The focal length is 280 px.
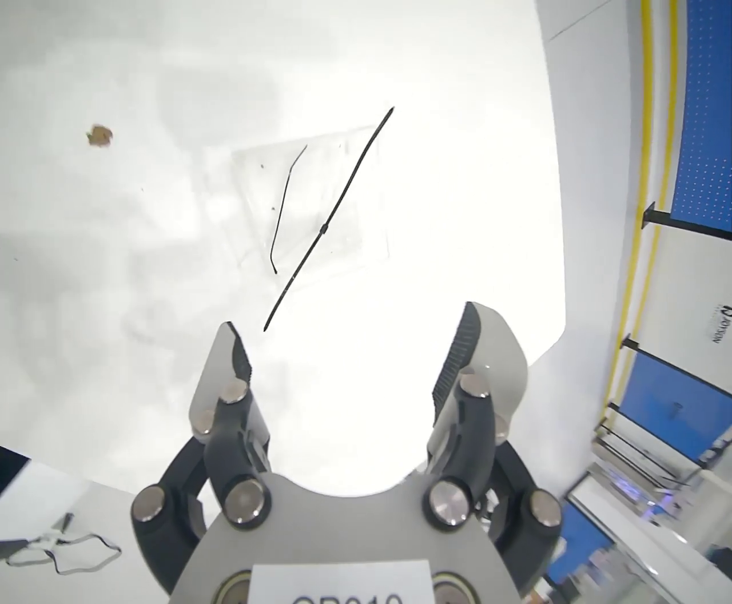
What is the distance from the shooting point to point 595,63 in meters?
1.084

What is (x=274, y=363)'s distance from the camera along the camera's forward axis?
10.47 inches

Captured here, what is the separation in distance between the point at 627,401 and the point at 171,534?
4.343m

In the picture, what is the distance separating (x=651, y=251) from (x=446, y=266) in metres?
2.771

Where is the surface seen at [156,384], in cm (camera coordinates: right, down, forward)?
(-16.7, 6.6, 22.3)

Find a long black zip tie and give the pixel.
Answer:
(324, 228)

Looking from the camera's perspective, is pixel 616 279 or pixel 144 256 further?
pixel 616 279

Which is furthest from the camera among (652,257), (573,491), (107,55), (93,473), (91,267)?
(573,491)

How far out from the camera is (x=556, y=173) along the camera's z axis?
0.314 metres

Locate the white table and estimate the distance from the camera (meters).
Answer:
[457,172], 0.260 meters

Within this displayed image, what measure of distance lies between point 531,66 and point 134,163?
0.341m

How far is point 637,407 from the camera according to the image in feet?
9.367

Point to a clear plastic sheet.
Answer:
(367,241)

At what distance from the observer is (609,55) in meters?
1.092

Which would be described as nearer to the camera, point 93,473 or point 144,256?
point 144,256

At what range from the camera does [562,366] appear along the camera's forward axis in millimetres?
2195

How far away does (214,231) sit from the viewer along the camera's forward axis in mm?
195

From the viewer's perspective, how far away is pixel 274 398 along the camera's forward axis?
0.934ft

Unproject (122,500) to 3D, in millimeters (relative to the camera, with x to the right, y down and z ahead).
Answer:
(-882, 726, 962)

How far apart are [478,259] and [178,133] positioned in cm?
30.5
